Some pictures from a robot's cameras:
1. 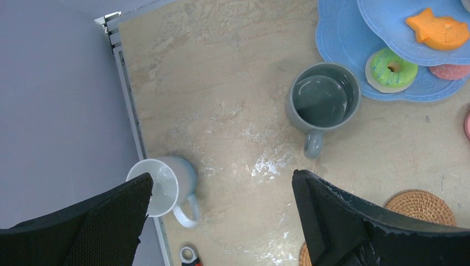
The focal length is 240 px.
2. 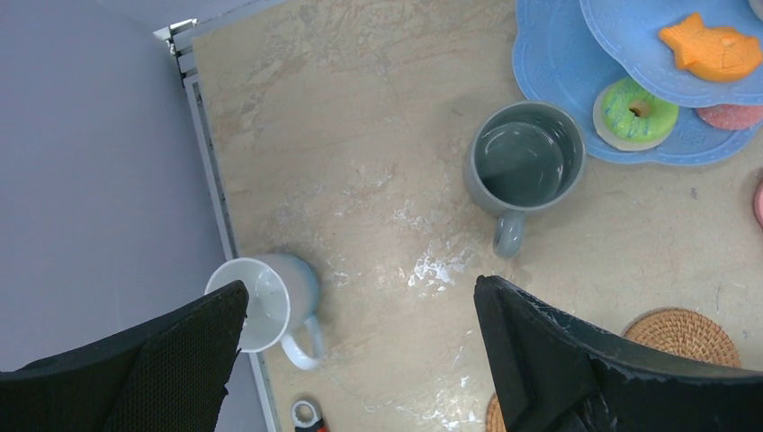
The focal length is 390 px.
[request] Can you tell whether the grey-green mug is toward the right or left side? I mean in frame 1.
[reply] right
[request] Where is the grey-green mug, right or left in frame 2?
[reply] right
